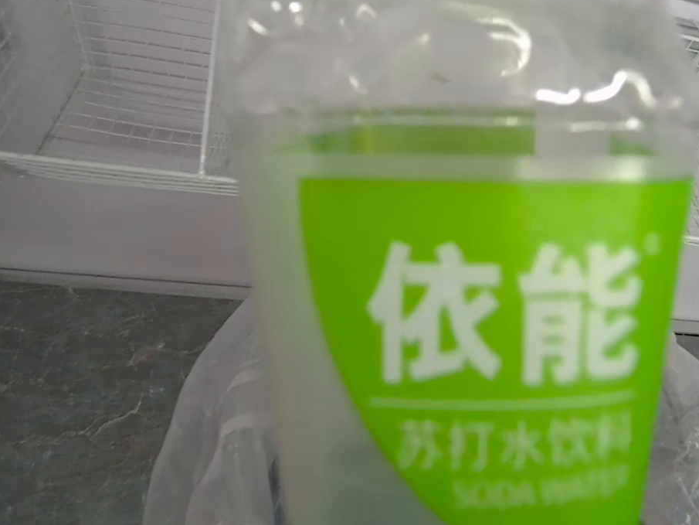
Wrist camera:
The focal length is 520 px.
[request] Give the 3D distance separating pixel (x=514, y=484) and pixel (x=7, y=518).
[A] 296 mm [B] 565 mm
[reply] B
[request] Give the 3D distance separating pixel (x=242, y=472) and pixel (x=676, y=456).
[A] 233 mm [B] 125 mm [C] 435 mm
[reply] A
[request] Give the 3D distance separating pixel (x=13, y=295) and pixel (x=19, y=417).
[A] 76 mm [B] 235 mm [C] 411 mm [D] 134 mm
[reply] D
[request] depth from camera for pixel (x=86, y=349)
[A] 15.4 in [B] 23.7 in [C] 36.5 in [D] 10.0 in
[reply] B
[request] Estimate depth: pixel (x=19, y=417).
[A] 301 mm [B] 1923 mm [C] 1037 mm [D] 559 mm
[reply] D
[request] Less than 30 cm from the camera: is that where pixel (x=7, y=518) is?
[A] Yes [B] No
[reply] B
